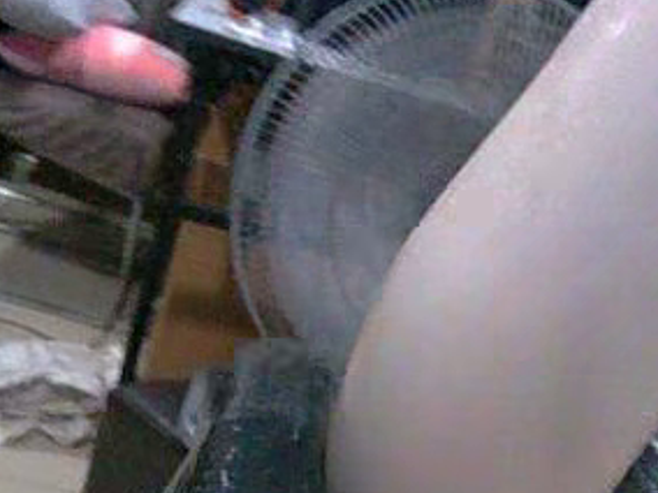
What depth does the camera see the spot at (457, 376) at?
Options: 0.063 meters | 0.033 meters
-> 0.063 meters
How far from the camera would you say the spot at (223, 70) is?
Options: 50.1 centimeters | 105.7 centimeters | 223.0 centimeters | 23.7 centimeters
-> 105.7 centimeters
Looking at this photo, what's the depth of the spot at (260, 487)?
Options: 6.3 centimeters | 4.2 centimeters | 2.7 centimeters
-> 6.3 centimeters
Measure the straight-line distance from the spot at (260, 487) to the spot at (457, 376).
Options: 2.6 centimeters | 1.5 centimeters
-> 1.5 centimeters
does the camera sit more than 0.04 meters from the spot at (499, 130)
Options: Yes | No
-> Yes
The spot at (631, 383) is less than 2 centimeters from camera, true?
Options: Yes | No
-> No
